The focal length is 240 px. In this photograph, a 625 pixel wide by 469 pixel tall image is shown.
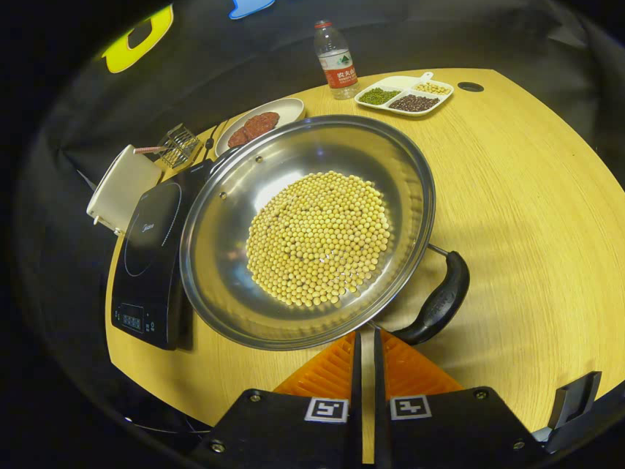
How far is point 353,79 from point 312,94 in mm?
152

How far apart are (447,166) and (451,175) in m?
0.019

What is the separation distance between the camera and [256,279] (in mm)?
234

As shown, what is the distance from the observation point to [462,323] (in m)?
0.157

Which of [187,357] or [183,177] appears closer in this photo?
[187,357]

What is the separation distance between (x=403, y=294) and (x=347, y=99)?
1.476ft

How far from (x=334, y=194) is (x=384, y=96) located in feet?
0.971

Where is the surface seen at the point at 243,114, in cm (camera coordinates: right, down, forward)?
(-22.7, -39.7, 59.2)

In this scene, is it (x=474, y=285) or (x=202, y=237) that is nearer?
(x=474, y=285)

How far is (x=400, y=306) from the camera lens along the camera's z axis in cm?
18.8

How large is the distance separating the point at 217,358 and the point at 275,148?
298 millimetres

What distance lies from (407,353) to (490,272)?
135mm

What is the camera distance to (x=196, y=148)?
1.761 feet

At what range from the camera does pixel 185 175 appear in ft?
1.280

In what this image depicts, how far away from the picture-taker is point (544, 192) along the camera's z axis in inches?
6.56

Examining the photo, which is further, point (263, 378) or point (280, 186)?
point (280, 186)

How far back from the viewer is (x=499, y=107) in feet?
0.826

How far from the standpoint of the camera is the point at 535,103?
0.725ft

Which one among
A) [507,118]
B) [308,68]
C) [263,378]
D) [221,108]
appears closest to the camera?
[263,378]

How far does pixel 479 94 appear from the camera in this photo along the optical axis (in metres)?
0.285

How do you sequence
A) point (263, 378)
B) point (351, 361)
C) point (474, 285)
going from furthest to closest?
point (263, 378), point (474, 285), point (351, 361)

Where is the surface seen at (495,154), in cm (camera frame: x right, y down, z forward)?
(23.1, -12.3, 21.8)

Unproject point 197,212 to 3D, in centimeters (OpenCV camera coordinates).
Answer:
(-13.8, -2.9, 25.2)
